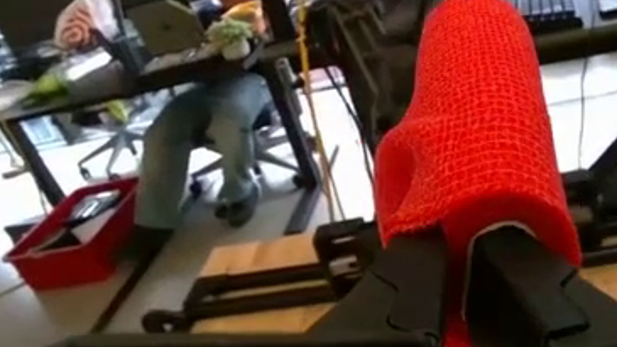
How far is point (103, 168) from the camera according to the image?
3.495 metres

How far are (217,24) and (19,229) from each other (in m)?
1.857

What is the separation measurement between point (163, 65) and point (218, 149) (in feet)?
1.654

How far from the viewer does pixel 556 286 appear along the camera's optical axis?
68 mm

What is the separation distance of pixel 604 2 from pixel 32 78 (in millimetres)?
2487

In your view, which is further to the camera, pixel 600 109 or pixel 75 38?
pixel 75 38

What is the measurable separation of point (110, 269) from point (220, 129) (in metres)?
0.788

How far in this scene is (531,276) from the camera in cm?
7.1

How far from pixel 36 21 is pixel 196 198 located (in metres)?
1.654

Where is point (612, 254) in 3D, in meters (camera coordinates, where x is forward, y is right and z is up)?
(0.687, 0.408, -0.111)

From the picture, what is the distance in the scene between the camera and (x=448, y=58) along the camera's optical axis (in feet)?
0.414

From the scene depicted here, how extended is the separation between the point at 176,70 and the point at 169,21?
1.180 ft

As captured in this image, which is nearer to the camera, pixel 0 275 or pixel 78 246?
pixel 78 246

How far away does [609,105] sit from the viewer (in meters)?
2.274

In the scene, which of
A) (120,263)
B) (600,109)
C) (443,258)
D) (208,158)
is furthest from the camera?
(208,158)

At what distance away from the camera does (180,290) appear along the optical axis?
2312 millimetres

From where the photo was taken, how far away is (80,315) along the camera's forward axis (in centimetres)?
240.2

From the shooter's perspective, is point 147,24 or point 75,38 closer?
point 147,24

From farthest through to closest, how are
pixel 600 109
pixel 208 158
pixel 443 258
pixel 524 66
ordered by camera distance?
pixel 208 158 → pixel 600 109 → pixel 524 66 → pixel 443 258

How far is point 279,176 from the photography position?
286.9 cm

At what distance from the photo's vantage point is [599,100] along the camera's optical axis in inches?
92.57

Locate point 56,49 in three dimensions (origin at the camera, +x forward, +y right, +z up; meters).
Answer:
(3.349, -1.421, 0.714)

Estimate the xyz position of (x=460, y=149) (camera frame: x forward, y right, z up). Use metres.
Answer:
(0.099, 0.028, 0.004)
